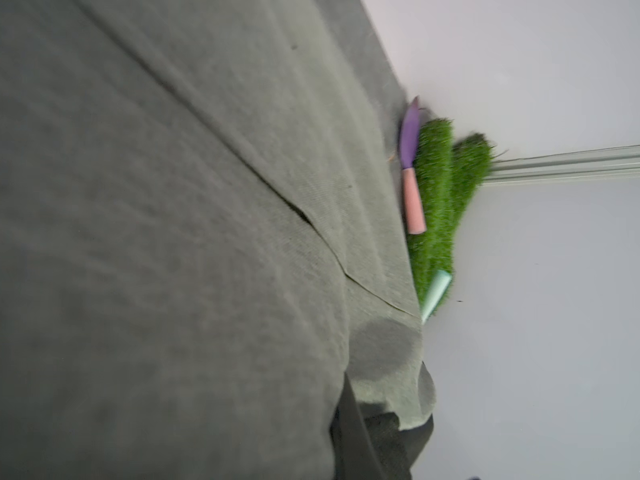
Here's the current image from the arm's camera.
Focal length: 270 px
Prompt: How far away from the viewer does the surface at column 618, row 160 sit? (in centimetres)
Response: 48.0 centimetres

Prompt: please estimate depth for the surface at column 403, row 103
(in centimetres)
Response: 45.4 centimetres

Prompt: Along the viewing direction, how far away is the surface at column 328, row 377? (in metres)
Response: 0.083 metres

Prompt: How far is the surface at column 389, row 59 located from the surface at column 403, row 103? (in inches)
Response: 2.7 inches

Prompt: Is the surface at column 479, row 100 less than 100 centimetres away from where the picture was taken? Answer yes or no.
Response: yes

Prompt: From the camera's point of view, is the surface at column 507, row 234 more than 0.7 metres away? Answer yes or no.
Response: no

